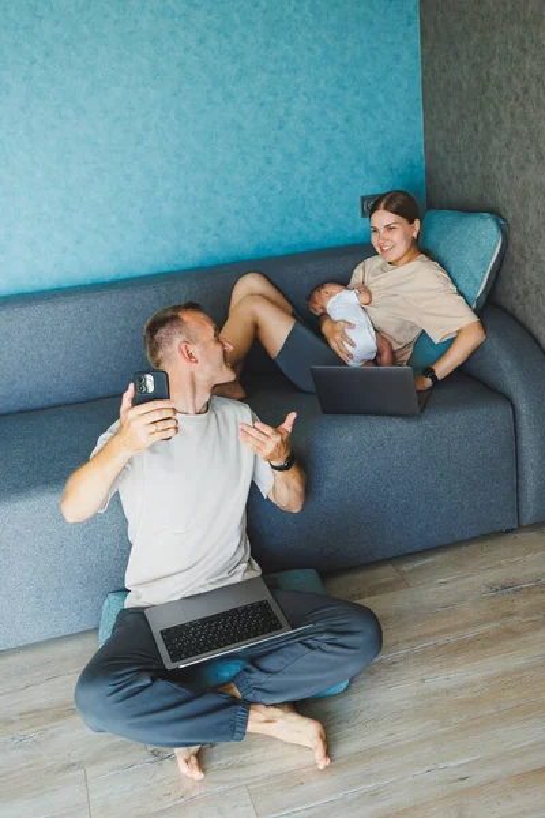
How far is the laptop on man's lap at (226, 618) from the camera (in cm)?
194.9
